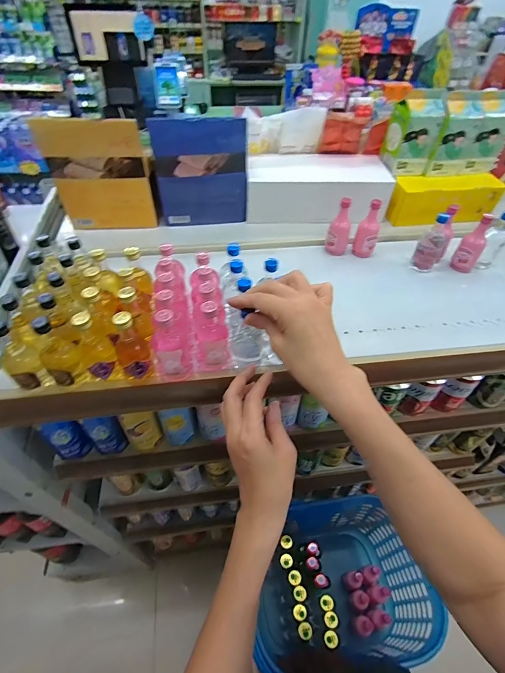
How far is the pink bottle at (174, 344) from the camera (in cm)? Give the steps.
Endpoints: (163, 309), (178, 378)
Real size ~ 8.5 cm
Apparent size = sqrt((178 - 163)**2 + (378 - 309)**2) = 71 px
Focal length ~ 340 px
Distance = focal length * real size / apparent size = 340 * 8.5 / 71 = 40.7 cm
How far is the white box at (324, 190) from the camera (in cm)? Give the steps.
Endpoints: (247, 189), (393, 189)
Real size ~ 30.4 cm
Apparent size = 393 - 247 = 146 px
Distance = focal length * real size / apparent size = 340 * 30.4 / 146 = 70.8 cm
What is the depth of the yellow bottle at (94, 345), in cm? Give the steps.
Endpoints: (83, 311), (109, 380)
Real size ~ 8.7 cm
Apparent size = sqrt((109 - 83)**2 + (380 - 311)**2) = 74 px
Distance = focal length * real size / apparent size = 340 * 8.7 / 74 = 40.0 cm
